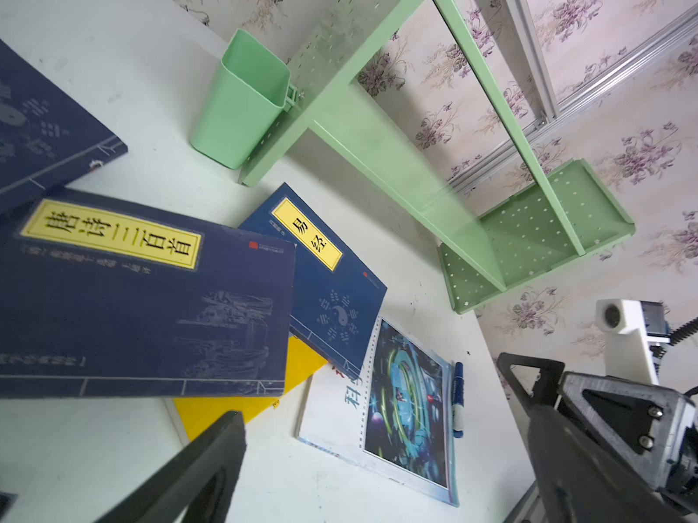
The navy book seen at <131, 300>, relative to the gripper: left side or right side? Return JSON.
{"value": "left"}
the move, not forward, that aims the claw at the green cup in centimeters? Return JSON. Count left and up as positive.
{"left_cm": 12.7, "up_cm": 9.3}
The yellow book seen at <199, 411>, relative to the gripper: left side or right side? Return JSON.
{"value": "left"}
